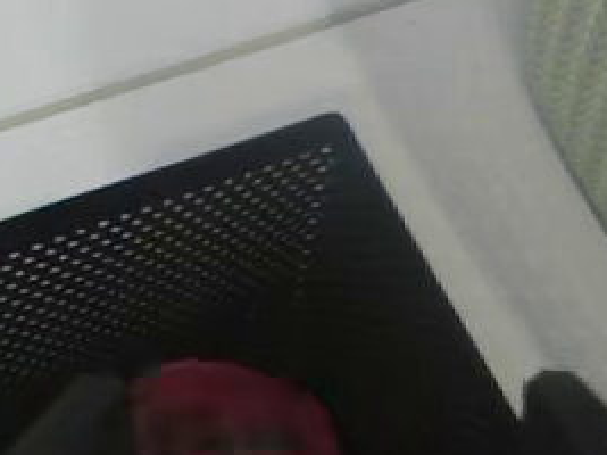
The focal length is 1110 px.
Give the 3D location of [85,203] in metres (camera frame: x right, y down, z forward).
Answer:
(-0.030, -0.003, 0.155)

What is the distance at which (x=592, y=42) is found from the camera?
253 millimetres

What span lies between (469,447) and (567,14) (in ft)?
0.46

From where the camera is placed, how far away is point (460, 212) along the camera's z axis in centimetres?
28.8

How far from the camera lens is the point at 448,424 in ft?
0.51

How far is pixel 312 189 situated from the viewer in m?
0.17

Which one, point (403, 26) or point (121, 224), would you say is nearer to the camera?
point (121, 224)

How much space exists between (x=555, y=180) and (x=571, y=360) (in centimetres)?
5.2

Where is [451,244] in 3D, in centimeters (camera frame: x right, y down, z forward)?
(3.7, 0.4, 28.2)

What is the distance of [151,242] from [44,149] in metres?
0.13

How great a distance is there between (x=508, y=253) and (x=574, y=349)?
29mm

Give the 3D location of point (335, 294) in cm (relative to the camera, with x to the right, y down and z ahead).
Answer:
(0.5, 1.1, 18.2)

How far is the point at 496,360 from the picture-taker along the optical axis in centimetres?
26.8

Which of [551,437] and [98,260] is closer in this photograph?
[551,437]

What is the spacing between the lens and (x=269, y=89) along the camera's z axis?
0.995ft

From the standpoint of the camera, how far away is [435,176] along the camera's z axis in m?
0.29

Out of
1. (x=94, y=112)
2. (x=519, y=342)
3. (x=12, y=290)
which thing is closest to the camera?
(x=12, y=290)

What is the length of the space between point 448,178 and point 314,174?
12.7 cm

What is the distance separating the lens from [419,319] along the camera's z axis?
15.7cm

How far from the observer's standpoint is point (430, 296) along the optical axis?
0.505 feet

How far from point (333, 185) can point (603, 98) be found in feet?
0.35

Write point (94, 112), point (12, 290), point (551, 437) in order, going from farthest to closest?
point (94, 112) → point (12, 290) → point (551, 437)

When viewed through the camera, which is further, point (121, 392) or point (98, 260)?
point (98, 260)
